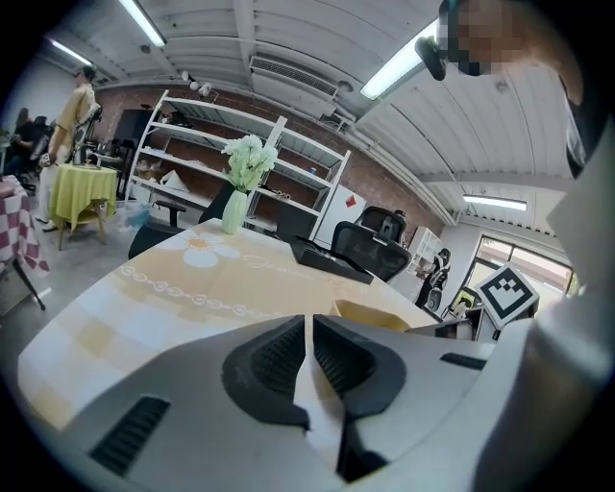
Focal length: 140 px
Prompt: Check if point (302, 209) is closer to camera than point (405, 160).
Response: yes

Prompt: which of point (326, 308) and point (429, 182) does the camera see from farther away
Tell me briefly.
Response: Between point (326, 308) and point (429, 182), the one lying at greater depth is point (429, 182).

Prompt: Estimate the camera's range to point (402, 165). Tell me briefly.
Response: Along the camera's viewing axis, point (402, 165) is 2.24 m out.

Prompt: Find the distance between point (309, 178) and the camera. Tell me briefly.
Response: The range from the camera to point (309, 178) is 1.84 m.

